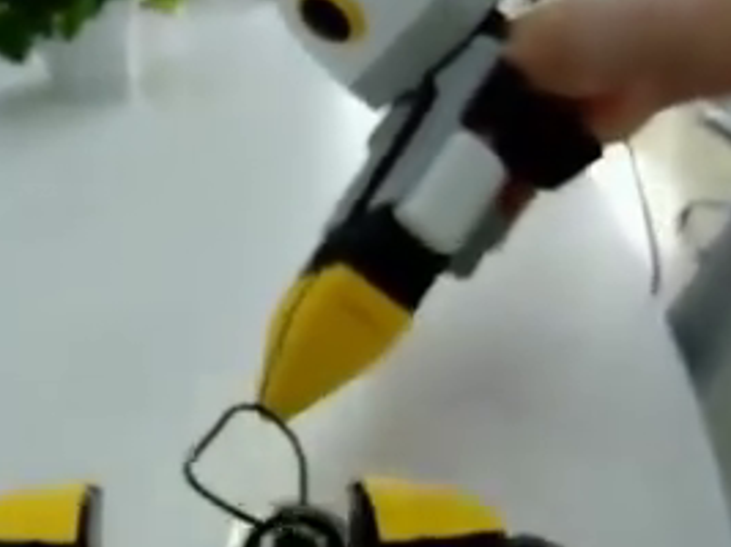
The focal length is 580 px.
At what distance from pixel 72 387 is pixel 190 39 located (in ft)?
3.307

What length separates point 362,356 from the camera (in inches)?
6.46

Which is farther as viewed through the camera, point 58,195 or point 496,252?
point 58,195

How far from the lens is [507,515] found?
0.641 feet

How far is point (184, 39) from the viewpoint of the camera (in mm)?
1073

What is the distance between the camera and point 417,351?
10.78 inches

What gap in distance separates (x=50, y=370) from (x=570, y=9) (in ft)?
0.890

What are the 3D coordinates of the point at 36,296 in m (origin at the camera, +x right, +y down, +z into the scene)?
(-0.183, 0.016, 0.292)

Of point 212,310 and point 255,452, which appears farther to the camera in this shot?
point 212,310

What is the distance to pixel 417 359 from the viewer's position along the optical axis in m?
0.268

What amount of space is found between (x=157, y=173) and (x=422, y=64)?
31.8cm

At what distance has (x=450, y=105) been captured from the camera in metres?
0.177

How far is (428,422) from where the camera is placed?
0.769 feet

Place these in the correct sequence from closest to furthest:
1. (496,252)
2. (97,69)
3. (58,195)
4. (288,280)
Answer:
(288,280), (496,252), (58,195), (97,69)

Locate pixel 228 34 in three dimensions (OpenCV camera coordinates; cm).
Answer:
(-26.5, -49.0, 109.8)

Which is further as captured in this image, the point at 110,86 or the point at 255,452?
the point at 110,86

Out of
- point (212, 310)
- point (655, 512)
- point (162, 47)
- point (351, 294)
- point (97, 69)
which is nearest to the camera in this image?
point (351, 294)

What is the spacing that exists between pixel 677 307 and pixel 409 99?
0.205 metres

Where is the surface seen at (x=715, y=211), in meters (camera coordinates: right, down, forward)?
(1.383, -0.190, 1.967)

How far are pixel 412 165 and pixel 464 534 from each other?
0.361 feet

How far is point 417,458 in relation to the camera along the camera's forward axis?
0.218m

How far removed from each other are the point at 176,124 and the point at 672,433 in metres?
0.530

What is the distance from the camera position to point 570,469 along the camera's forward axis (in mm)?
213
